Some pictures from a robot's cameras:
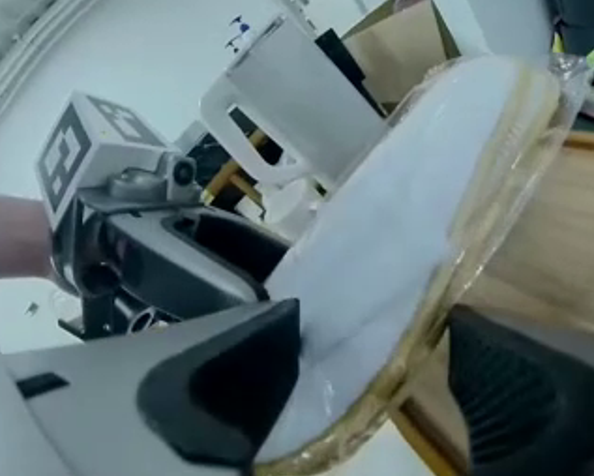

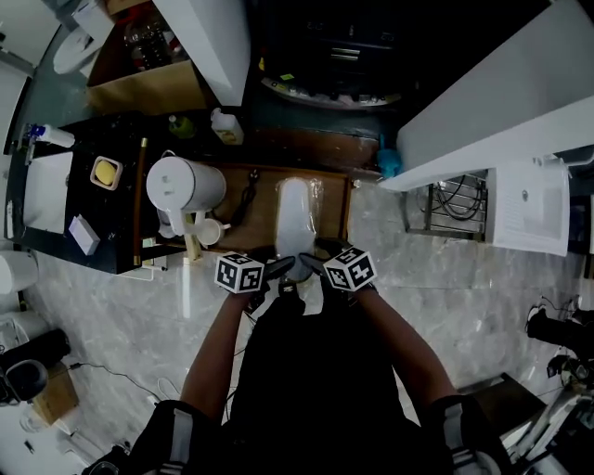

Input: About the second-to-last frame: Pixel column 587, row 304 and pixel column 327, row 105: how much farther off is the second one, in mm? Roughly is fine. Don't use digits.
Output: Two hundred twenty-eight millimetres
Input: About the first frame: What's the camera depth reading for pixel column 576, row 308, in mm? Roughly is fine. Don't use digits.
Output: One hundred thirty-three millimetres
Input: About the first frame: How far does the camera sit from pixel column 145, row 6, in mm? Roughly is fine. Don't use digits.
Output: Two thousand two hundred twenty-three millimetres
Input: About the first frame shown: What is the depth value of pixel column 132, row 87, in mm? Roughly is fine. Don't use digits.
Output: Two thousand five hundred fifty-three millimetres
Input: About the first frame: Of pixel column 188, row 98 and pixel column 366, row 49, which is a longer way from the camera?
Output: Pixel column 188, row 98
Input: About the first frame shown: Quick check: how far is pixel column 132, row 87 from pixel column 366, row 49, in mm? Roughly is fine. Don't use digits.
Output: Two thousand seven hundred forty-six millimetres
